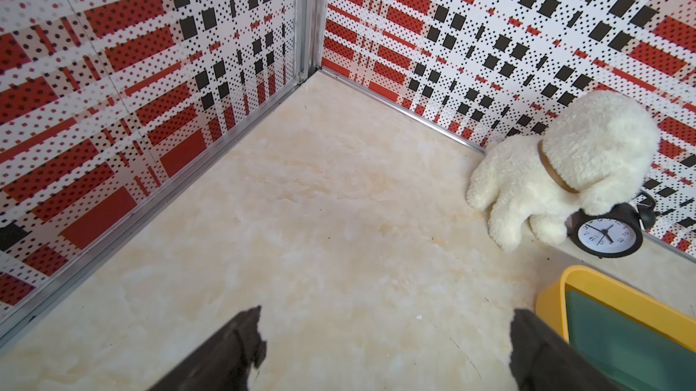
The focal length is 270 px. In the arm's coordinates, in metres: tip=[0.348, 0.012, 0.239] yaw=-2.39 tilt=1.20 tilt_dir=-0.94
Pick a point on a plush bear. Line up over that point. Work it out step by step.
Plush bear: at (583, 166)
Spot straight below the gripper: (314, 385)
Error right in the image ≈ 0.256 m
Error up in the image ≈ 0.180 m
Image right, in the arm's axes = (cos(yaw), sin(yaw)) = (cos(-2.39), sin(-2.39)) = (-0.731, -0.683)
Image up, in the arm's axes = (-sin(yaw), cos(yaw)) = (0.683, -0.731)
Move = error right × image right + error up × image up = 0.256 × (-0.731, -0.683) + 0.180 × (0.683, -0.731) = (-0.064, -0.306) m
New position = tip + move = (0.348, 0.012) + (-0.064, -0.306) = (0.284, -0.294) m
Distance to move = √((-0.064)² + (-0.306)²) = 0.313 m
Lined up to begin with (within 0.02 m)? 0.313 ≥ 0.02, so no
